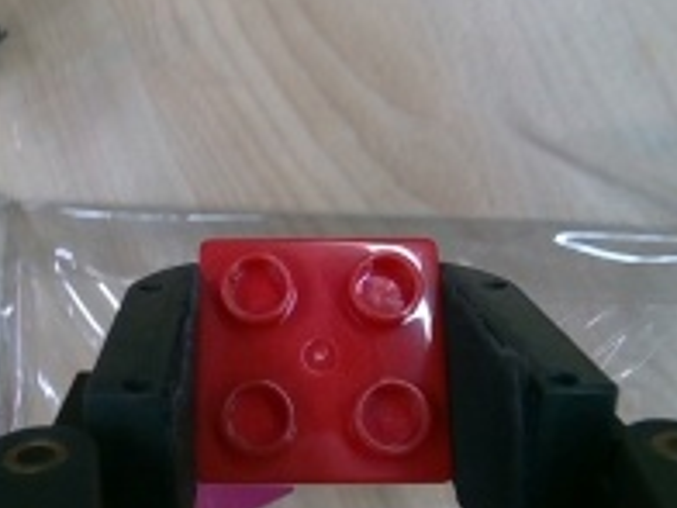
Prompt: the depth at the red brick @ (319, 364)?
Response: 0.099 metres

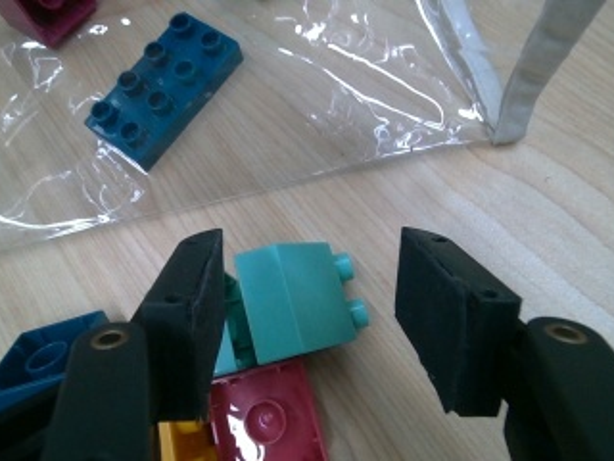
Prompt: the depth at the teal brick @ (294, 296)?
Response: 0.116 metres

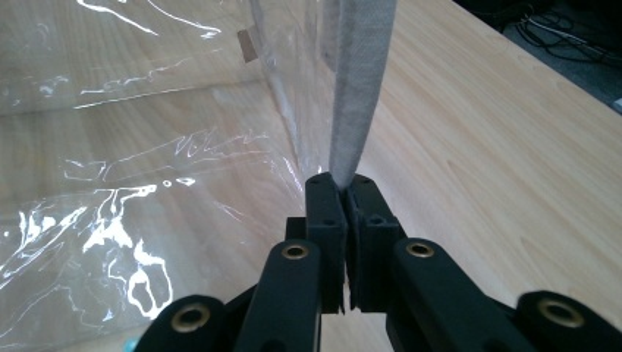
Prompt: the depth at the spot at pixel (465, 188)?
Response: 0.243 metres

